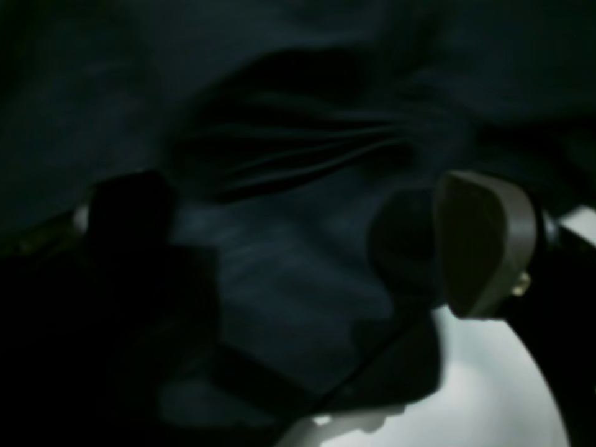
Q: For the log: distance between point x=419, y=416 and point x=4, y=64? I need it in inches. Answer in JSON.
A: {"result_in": 7.5}
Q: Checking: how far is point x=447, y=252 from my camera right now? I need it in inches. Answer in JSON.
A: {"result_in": 3.2}
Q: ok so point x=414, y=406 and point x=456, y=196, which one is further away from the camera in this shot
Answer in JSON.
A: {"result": "point x=414, y=406"}
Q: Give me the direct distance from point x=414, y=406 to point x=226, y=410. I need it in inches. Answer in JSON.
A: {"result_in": 3.3}
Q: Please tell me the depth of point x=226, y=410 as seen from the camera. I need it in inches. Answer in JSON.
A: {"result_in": 4.0}
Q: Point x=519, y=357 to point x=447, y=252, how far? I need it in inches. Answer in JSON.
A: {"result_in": 5.0}
